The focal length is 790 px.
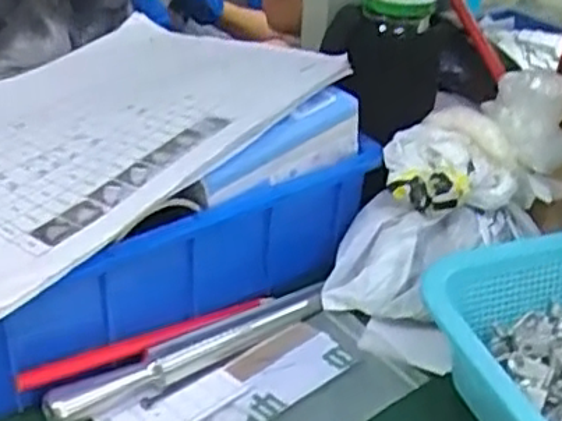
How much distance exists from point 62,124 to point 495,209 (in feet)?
0.902

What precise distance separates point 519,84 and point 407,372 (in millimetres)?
183

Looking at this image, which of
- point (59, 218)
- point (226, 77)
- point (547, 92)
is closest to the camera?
point (59, 218)

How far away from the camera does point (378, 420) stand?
1.388 ft

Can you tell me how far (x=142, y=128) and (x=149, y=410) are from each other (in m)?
0.164

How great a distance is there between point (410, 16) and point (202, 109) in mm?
135

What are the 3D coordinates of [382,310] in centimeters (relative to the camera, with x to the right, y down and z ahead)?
(6.0, 5.9, 46.9)

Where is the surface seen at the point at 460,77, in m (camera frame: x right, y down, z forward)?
(0.158, -0.117, 0.699)

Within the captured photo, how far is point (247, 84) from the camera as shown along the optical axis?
0.487m

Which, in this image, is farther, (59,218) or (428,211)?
(428,211)

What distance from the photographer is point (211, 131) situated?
1.460 feet

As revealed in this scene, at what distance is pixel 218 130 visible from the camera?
446 millimetres

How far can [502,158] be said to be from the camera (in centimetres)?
48.0

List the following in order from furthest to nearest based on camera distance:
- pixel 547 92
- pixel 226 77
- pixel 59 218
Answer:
1. pixel 226 77
2. pixel 547 92
3. pixel 59 218

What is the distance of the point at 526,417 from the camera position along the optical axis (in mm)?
371

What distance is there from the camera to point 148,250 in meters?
0.421

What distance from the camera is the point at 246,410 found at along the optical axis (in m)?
0.424

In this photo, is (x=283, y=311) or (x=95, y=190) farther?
(x=283, y=311)

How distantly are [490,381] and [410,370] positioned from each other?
7.0 centimetres

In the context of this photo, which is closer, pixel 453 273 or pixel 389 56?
pixel 453 273

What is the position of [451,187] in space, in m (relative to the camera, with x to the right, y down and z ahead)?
(0.097, -0.013, 0.450)

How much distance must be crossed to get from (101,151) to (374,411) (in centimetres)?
21.6

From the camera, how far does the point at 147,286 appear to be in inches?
17.40
